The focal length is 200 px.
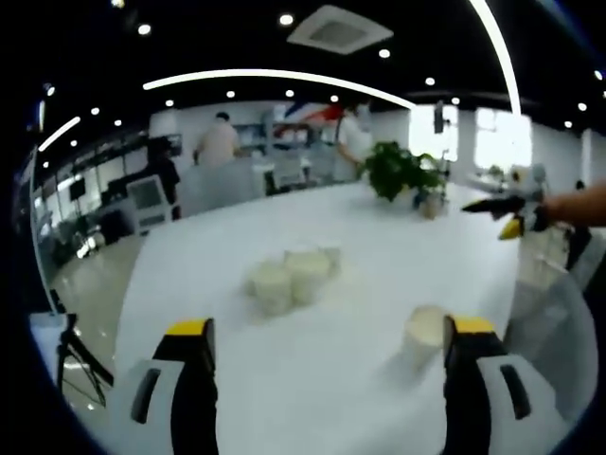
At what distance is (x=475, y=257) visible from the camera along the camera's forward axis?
0.477m

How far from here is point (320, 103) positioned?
205.59 inches

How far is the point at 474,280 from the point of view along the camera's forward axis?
1.265ft

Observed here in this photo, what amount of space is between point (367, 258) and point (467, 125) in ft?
18.660

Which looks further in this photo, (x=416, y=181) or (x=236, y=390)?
(x=416, y=181)

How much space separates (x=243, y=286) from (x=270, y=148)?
5.137 meters

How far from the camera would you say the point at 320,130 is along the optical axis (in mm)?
4899

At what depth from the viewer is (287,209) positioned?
90.6 centimetres

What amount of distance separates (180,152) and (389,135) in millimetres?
5874

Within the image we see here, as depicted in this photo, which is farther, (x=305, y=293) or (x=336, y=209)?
(x=336, y=209)

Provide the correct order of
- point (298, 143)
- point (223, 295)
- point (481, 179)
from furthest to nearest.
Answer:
point (298, 143), point (481, 179), point (223, 295)

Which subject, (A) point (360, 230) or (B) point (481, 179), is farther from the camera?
(B) point (481, 179)

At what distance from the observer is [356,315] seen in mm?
337

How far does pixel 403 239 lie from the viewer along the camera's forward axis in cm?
60.5

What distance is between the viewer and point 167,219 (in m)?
1.394

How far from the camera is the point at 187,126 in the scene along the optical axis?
342.0 centimetres

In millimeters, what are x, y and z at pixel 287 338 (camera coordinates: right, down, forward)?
(-59, 170, 291)

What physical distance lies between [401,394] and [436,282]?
28.0cm

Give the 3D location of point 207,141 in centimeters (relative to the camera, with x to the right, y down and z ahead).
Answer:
(-128.8, -101.5, 180.5)

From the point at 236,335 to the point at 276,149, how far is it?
532.9 cm

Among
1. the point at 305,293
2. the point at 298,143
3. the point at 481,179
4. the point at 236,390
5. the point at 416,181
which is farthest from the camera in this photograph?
the point at 298,143

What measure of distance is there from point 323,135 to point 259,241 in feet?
16.477

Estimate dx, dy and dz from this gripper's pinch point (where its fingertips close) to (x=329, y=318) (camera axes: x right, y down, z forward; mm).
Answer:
(12, 98, 210)

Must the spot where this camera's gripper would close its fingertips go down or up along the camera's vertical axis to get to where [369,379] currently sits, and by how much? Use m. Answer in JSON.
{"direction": "down", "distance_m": 0.150}

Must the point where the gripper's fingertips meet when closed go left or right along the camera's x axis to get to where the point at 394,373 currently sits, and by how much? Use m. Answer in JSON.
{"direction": "right", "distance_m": 0.102}

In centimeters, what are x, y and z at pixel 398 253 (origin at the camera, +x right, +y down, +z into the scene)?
(20.4, 5.6, 52.9)

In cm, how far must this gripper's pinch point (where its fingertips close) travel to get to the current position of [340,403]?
17.8
